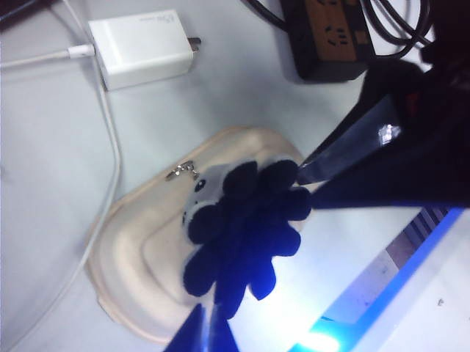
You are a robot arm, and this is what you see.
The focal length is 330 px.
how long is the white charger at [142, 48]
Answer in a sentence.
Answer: It comes to about 2.7 inches.
